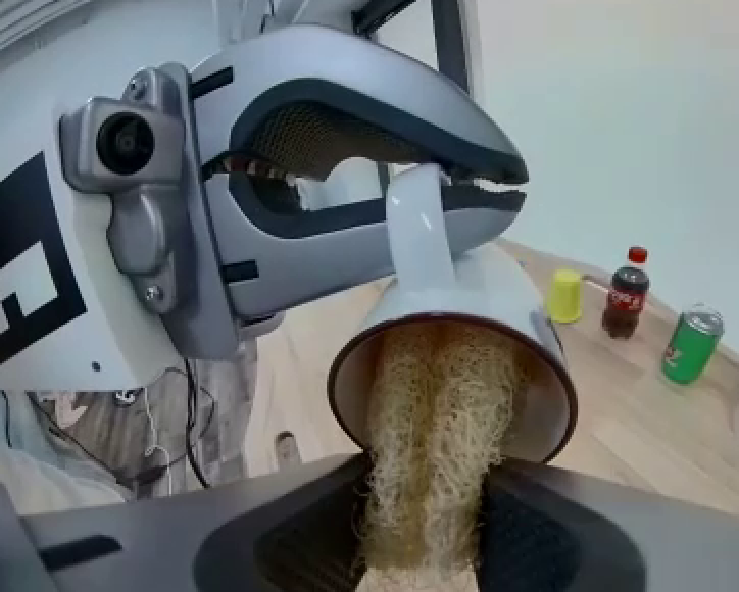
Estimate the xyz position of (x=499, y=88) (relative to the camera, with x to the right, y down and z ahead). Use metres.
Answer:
(0.461, -0.788, 0.966)

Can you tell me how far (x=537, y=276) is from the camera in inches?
24.39

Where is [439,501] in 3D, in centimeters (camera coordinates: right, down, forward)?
(1.5, 4.8, 6.2)

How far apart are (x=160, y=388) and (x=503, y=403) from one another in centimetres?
246.6

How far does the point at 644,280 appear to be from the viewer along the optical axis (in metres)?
0.356

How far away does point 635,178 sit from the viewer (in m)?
0.632

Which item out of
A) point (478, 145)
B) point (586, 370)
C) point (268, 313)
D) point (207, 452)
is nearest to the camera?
point (478, 145)

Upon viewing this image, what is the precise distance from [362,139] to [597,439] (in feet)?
1.374

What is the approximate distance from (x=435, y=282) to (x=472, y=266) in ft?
0.060

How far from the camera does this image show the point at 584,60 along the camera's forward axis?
0.625 metres

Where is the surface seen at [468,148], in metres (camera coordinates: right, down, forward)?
(0.034, -0.053, 0.099)

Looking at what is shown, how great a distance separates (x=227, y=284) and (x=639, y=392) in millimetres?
504

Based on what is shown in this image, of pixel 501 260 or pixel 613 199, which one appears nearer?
pixel 501 260

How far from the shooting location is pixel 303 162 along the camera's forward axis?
130 mm

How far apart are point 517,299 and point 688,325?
42.2 cm

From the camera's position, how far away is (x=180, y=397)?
72.09 inches

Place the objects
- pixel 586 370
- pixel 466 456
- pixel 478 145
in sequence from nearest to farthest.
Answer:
1. pixel 466 456
2. pixel 478 145
3. pixel 586 370

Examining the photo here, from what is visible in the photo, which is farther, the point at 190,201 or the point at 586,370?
the point at 586,370

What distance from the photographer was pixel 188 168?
11.1 cm

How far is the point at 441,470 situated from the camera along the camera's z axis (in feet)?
0.220

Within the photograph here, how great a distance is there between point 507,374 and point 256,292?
0.094 meters

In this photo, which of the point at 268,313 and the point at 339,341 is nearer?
the point at 268,313

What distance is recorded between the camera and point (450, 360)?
8.1 cm
